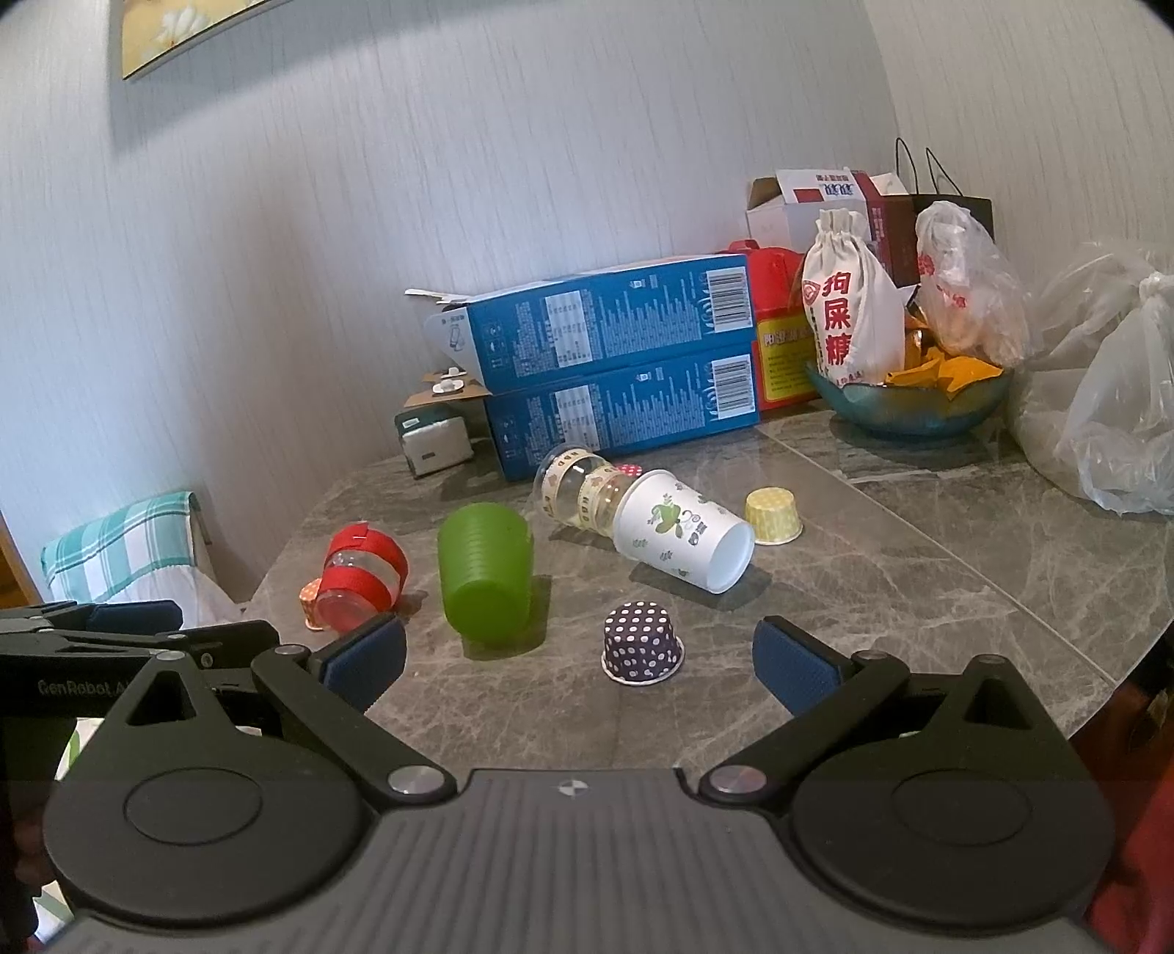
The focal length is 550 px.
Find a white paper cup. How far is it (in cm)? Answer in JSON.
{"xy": [666, 528], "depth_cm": 33.8}
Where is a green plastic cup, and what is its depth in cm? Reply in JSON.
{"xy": [486, 544], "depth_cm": 35.6}
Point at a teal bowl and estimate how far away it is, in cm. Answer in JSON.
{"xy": [886, 412], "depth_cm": 44.7}
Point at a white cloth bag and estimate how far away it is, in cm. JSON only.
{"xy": [853, 303], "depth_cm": 46.0}
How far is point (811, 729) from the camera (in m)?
0.066
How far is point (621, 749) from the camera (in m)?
0.253
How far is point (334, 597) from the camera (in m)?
0.354
